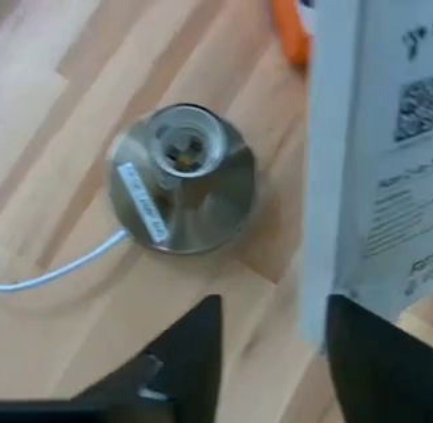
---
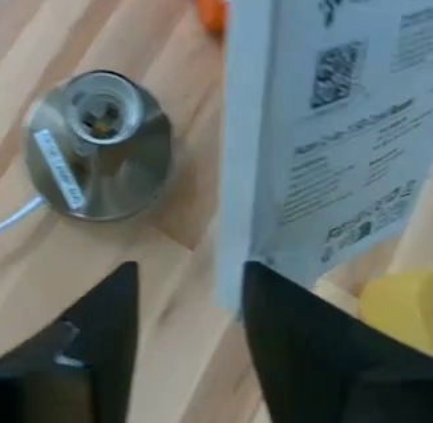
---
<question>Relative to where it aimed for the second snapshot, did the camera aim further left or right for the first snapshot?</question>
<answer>Left.</answer>
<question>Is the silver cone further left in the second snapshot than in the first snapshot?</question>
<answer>Yes.</answer>
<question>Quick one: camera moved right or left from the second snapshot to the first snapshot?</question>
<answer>Left.</answer>
